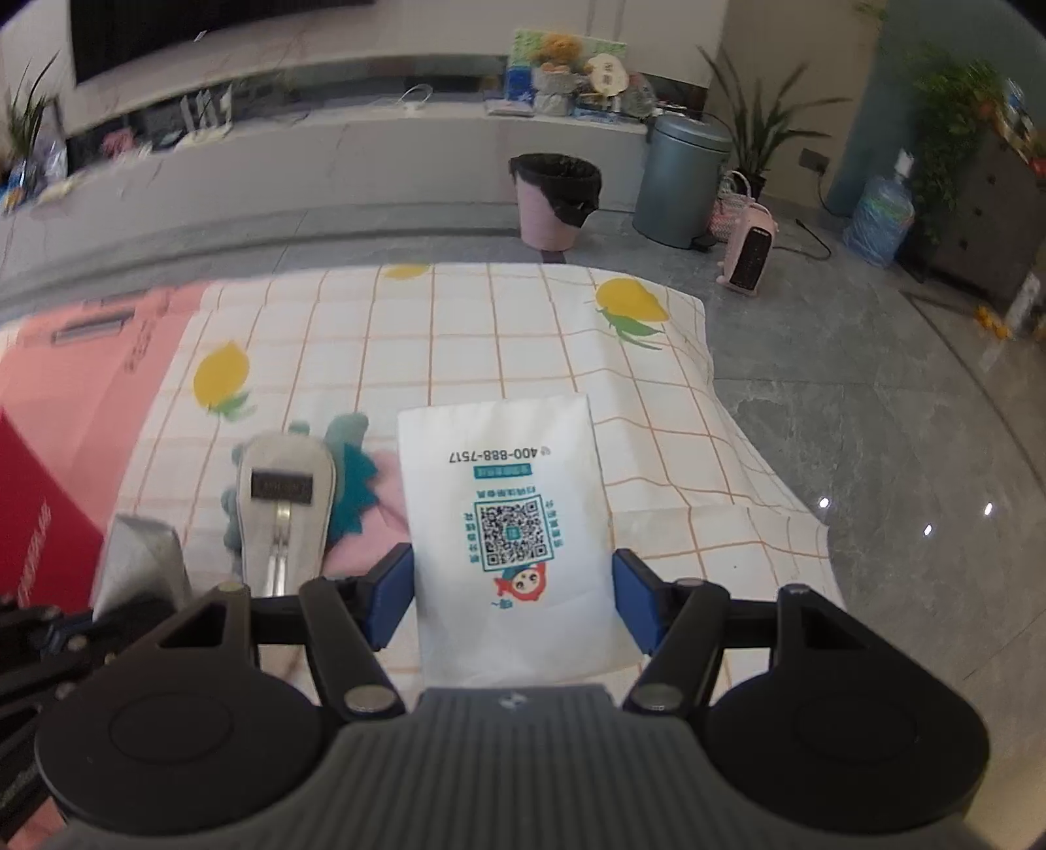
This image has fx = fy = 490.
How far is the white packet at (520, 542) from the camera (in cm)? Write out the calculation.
Real span ~ 5.5 cm
Endpoints: (415, 553), (608, 533)
Span in the image = sqrt((608 - 415)**2 + (553 - 533)**2) = 194 px
Distance from the camera = focal length * real span / span in the image = 490 * 5.5 / 194 = 13.9 cm
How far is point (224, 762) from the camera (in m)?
0.044
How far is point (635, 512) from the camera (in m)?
0.258
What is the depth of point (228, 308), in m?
0.353
